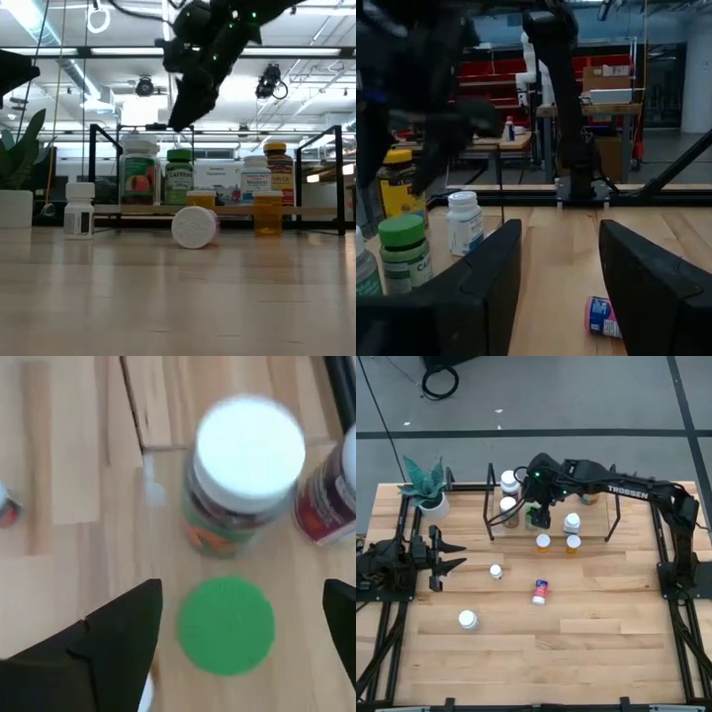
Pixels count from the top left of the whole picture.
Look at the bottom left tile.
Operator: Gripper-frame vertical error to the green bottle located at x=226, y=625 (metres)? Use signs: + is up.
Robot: -0.030
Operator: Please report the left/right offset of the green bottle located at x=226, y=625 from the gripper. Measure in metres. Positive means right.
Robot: -0.006
